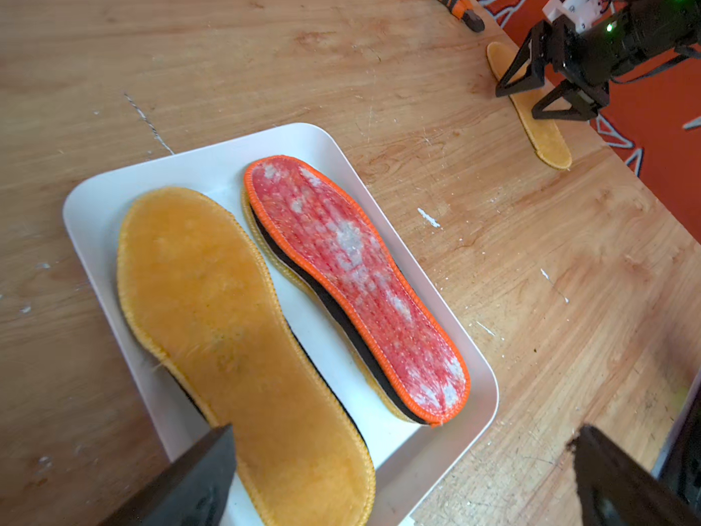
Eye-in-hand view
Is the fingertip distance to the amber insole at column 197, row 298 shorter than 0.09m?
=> No
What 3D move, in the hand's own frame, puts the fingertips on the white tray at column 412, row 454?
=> Right: 0.009m, down: 0.140m, forward: 0.090m
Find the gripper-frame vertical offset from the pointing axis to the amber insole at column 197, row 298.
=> Down: 0.030m
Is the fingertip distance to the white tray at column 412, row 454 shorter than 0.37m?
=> Yes
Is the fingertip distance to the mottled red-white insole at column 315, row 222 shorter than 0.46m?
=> Yes
